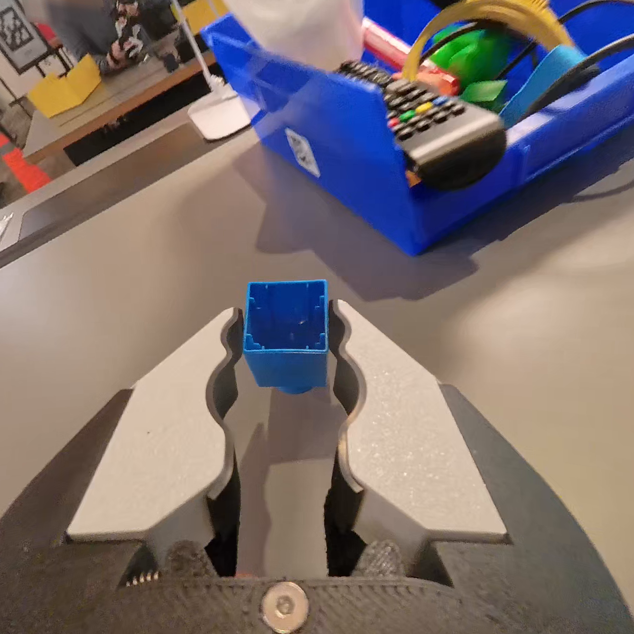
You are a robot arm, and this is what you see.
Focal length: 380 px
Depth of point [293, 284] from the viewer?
In this image, the depth of point [293, 284] is roughly 0.148 m.
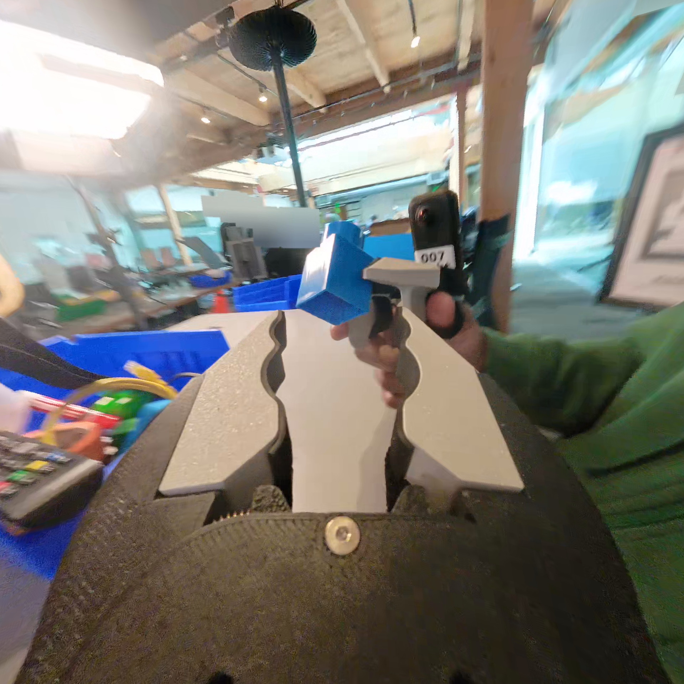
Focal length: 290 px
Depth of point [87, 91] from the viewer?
In this image, the depth of point [87, 91] is roughly 0.463 m.
